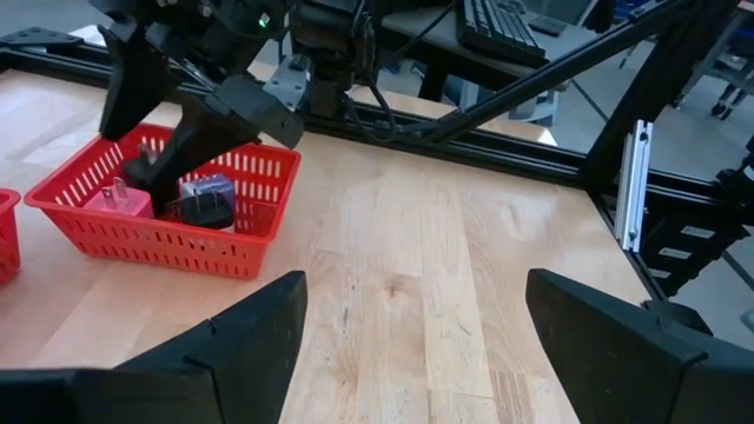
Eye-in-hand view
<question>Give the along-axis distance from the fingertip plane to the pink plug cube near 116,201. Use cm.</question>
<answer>roughly 15.1 centimetres</answer>
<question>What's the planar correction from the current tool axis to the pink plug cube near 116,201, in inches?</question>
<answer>7.6 inches to the left and 1.0 inches down</answer>
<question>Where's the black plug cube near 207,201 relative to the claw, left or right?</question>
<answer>left</answer>
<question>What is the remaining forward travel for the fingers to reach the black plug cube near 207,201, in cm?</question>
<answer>roughly 17.6 centimetres</answer>
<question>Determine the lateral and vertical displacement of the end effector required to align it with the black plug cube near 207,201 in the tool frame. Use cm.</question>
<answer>14.1 centimetres to the left and 3.3 centimetres down</answer>
